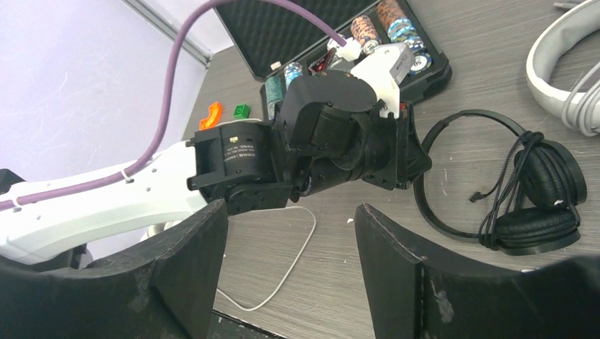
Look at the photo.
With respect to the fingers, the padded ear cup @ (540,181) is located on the right.
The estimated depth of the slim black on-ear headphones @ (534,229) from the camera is 295 millimeters.
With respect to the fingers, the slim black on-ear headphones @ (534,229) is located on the right.
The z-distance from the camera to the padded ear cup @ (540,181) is 309 millimeters.
